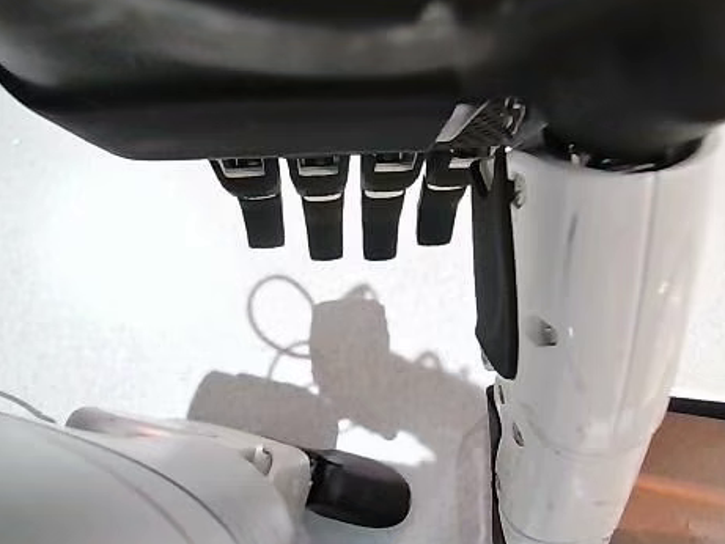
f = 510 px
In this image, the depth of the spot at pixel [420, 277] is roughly 0.597m.
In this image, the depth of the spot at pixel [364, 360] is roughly 0.566m.
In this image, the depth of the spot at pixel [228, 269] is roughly 0.593m.
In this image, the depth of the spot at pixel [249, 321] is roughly 0.576m.
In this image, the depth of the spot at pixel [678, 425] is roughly 0.552m.
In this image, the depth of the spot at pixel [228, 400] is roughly 0.549m.
